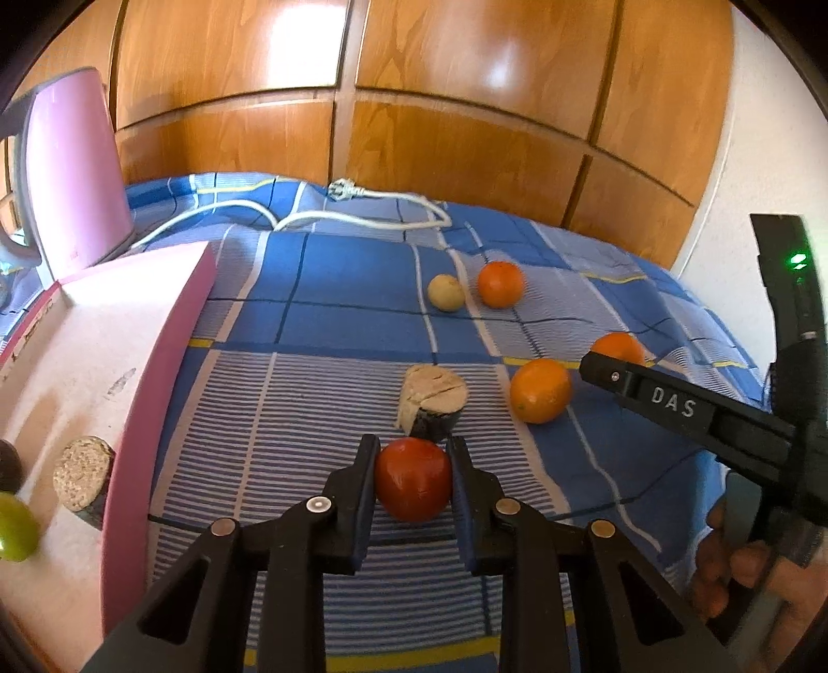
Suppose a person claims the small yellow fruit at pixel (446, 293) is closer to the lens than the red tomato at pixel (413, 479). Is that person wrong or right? Wrong.
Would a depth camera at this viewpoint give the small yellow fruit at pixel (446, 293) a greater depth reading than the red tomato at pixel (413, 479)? Yes.
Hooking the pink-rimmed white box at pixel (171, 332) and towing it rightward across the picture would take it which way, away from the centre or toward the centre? Toward the centre.
